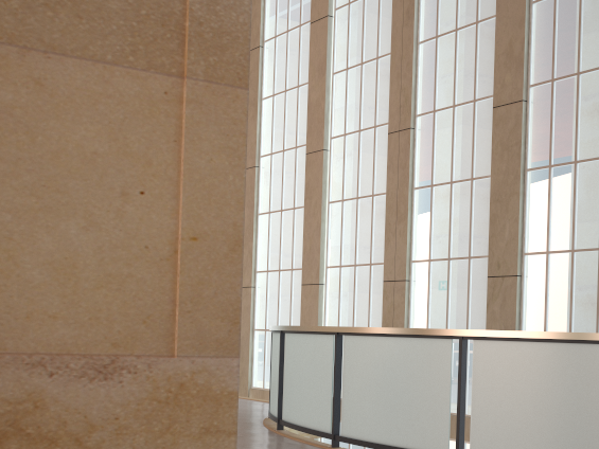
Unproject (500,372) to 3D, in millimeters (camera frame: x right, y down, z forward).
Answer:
(2379, 1751, 11123)

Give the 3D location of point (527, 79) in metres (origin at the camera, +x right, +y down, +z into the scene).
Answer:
(4.53, -2.85, 19.43)

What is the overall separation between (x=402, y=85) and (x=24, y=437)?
17478 mm

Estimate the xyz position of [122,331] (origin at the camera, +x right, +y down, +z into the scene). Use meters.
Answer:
(-1.27, 0.77, 6.62)

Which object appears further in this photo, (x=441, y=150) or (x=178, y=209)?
(x=441, y=150)

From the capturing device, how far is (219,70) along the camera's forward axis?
7227 millimetres

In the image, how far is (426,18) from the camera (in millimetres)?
22194

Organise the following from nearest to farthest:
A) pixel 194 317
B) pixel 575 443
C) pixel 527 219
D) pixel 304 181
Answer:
pixel 194 317 < pixel 575 443 < pixel 527 219 < pixel 304 181

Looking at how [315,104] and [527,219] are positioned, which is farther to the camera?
[315,104]

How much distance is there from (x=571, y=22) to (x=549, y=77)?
107 cm

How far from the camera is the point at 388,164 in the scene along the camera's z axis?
22.6 m

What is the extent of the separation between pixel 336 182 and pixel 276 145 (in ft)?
10.6

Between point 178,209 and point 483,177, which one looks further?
point 483,177

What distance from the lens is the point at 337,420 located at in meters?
13.3

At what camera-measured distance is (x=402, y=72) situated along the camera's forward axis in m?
22.5

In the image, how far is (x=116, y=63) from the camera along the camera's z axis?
6768 mm

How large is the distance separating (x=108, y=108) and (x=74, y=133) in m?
0.33

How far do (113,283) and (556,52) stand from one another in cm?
1434

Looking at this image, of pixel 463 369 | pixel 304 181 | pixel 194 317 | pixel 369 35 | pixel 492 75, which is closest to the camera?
pixel 194 317

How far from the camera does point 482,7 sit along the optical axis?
20751mm

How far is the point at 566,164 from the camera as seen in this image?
60.3 ft

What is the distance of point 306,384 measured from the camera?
563 inches

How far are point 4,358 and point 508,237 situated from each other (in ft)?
47.7
